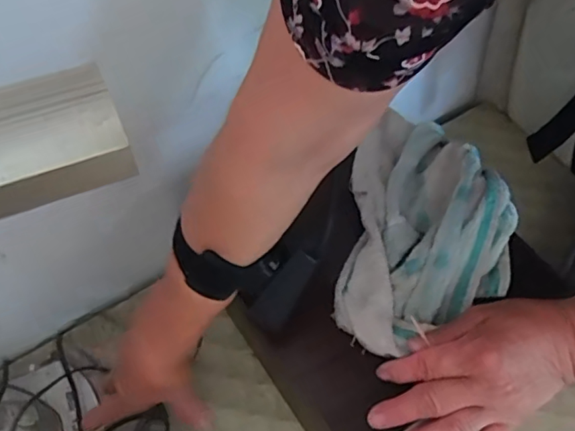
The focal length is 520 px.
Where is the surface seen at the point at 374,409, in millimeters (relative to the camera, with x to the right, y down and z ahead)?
(61, 136, 364)

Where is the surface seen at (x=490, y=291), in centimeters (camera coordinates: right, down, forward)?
(15.9, 5.9, 40.8)

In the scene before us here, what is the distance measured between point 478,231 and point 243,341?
0.277 meters

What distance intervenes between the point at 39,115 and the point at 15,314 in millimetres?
379

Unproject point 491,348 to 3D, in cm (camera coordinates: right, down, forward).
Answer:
(13.2, 8.6, 33.6)

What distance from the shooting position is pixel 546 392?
1.173ft

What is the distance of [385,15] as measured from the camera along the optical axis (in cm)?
21.6

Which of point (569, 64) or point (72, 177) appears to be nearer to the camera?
point (72, 177)

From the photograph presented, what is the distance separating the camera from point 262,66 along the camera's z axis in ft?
0.911

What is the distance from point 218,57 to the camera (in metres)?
0.426

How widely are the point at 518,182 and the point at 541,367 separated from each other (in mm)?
364

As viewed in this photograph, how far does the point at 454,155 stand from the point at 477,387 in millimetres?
201

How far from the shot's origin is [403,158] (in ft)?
1.473

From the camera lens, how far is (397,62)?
23.7cm

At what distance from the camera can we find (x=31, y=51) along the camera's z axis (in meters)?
0.338

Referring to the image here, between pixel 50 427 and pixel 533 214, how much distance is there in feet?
1.895

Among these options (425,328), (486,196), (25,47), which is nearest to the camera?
(25,47)

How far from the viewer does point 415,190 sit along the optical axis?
0.430 meters

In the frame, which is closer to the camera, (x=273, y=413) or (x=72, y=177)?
(x=72, y=177)

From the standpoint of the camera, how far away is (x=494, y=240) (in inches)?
16.23

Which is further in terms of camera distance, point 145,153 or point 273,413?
point 273,413

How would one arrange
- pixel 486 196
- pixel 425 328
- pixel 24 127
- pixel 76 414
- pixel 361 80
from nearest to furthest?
pixel 24 127
pixel 361 80
pixel 425 328
pixel 486 196
pixel 76 414

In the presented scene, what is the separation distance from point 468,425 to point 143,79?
0.338m
